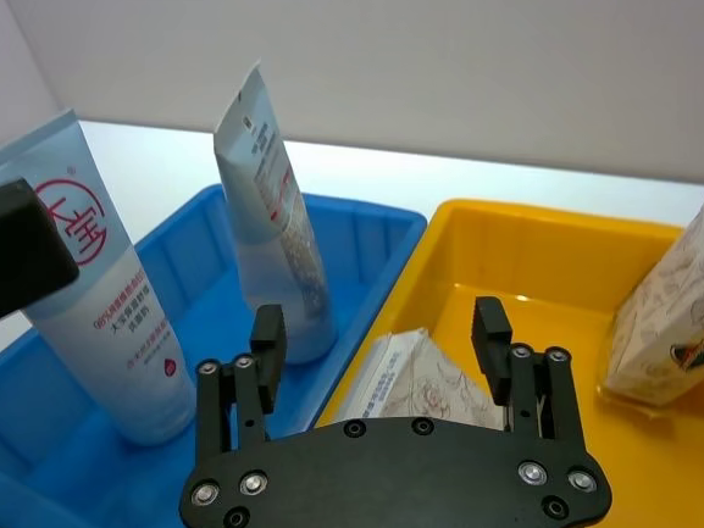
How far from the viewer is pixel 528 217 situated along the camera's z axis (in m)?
0.30

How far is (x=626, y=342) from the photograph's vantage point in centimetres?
26.3

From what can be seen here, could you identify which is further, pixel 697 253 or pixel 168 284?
pixel 168 284

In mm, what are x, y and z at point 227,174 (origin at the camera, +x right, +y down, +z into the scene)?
(-53, -38, 207)

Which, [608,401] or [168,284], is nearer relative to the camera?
[608,401]

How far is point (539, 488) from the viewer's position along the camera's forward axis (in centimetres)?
10.4

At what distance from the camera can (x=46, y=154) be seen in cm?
19.8

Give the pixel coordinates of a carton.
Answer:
(402, 362)

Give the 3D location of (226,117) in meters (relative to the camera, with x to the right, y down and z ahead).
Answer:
(-0.050, -0.058, 0.191)

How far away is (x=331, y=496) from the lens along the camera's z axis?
0.347 feet

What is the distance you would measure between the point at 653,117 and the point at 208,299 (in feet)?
1.35

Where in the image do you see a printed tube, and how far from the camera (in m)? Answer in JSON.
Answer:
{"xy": [90, 271], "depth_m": 0.216}

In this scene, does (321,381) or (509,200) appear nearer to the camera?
(321,381)

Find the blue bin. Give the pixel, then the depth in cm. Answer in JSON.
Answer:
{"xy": [365, 240], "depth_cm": 33.5}

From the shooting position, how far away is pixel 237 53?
0.56 meters

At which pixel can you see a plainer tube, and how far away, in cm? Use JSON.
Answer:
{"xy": [272, 222], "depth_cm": 23.6}

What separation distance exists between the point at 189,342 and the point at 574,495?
292mm

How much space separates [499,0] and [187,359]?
0.39 metres

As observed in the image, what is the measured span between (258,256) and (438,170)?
291mm

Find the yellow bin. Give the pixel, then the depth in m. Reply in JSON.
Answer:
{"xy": [554, 253], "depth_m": 0.303}

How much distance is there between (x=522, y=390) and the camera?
0.14 metres

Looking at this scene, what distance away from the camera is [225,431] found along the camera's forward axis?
14.0 cm
